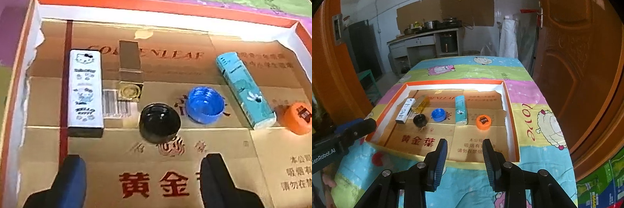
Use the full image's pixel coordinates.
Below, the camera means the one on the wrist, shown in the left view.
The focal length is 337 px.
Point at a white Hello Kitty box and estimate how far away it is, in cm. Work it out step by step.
Pixel: (85, 92)
Edge pixels: (66, 94), (103, 92)
Apparent size = √((103 - 66)² + (94 - 92)²) = 37 px
Physical size ≈ 2.7 cm
Depth = focal length × physical size / apparent size = 337 × 2.7 / 37 = 24.6 cm
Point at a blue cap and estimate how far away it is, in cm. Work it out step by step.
Pixel: (204, 105)
Edge pixels: (184, 100), (224, 110)
Apparent size = √((224 - 184)² + (110 - 100)²) = 41 px
Physical size ≈ 3.4 cm
Depth = focal length × physical size / apparent size = 337 × 3.4 / 41 = 27.9 cm
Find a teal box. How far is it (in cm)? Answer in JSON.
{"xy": [244, 89], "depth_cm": 28.5}
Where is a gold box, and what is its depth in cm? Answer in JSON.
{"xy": [131, 72], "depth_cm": 25.9}
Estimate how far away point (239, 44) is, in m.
0.359
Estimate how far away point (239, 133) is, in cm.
26.4
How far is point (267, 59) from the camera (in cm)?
34.9
